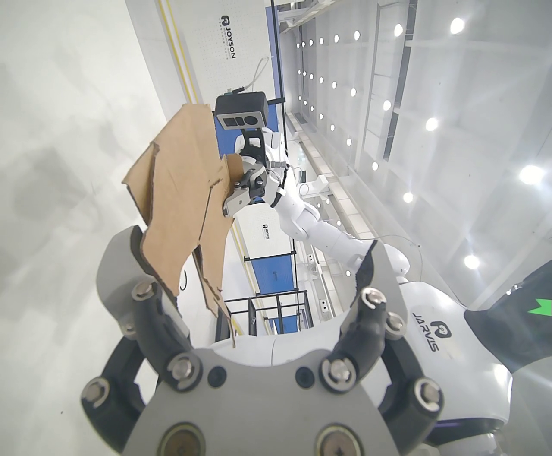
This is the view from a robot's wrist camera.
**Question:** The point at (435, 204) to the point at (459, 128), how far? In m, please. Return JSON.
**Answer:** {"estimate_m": 1.29}

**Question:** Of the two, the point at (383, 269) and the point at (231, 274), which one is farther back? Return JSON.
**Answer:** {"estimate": "point at (231, 274)"}

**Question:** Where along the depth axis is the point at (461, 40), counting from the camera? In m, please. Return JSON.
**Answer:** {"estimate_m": 2.68}

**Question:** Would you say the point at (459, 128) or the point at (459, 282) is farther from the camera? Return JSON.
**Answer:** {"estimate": "point at (459, 282)"}

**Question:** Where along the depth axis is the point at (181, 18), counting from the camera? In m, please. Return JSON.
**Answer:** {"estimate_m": 2.12}

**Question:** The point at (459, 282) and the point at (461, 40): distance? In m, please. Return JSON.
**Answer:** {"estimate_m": 3.92}

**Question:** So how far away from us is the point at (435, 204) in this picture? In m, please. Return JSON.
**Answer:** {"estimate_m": 3.70}

